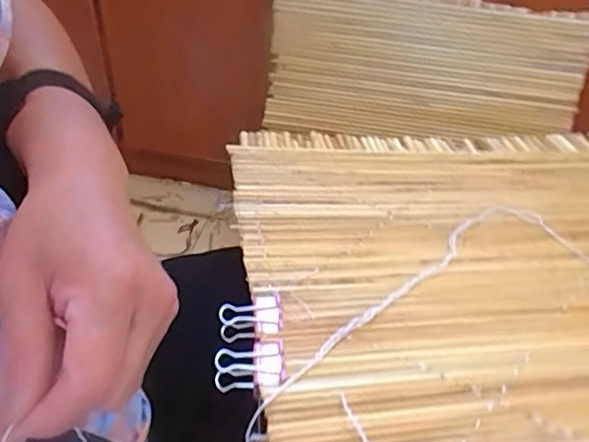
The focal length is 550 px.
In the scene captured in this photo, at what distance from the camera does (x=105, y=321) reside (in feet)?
0.710

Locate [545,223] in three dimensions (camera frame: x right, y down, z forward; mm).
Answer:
(184, 2, 406)

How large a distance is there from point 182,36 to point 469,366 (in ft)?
2.531

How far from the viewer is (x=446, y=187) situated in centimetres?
43.5

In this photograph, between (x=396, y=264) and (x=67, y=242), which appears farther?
(x=396, y=264)

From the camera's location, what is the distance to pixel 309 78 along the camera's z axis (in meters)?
0.832

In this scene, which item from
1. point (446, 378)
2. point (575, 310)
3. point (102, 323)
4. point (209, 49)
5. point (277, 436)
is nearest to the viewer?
point (102, 323)

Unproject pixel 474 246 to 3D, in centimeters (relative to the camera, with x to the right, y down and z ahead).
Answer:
(12.2, 1.7, 37.7)

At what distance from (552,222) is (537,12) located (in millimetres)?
473

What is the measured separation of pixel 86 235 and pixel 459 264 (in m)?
0.234

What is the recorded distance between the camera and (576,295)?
1.141ft

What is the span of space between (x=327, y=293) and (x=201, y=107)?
0.688 metres

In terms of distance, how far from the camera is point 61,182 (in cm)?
26.5

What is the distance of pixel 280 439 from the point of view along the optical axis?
253 mm

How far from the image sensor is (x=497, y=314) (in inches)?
12.94

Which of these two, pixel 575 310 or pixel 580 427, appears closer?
pixel 580 427

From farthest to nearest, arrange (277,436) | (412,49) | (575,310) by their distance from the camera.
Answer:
1. (412,49)
2. (575,310)
3. (277,436)

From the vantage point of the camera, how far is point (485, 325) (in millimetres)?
321

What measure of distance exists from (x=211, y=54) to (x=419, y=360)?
72.9 centimetres

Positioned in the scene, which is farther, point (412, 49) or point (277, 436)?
point (412, 49)

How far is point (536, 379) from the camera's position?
11.43 inches

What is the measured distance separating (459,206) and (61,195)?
11.09 inches

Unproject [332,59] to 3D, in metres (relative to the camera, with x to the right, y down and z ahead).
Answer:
(0.056, -0.239, 0.820)
